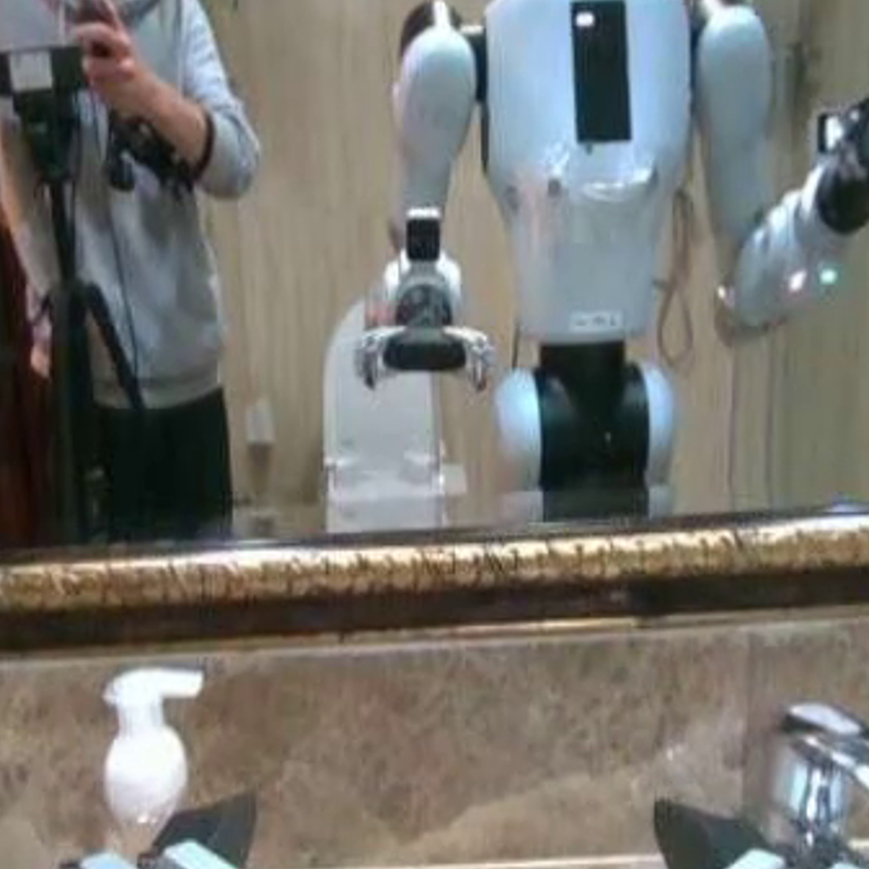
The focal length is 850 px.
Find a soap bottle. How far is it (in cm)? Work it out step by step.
Position in the image: (148, 777)
Edges: (107, 764), (187, 764)
Size in pixels = 187 − 107 = 80 px
Actual size ≈ 3.6 cm
Distance from the camera = focal length × actual size ÷ size in pixels = 850 × 3.6 ÷ 80 = 38.2 cm
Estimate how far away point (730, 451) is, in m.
2.462
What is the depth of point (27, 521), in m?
1.506
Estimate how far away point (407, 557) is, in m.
0.460
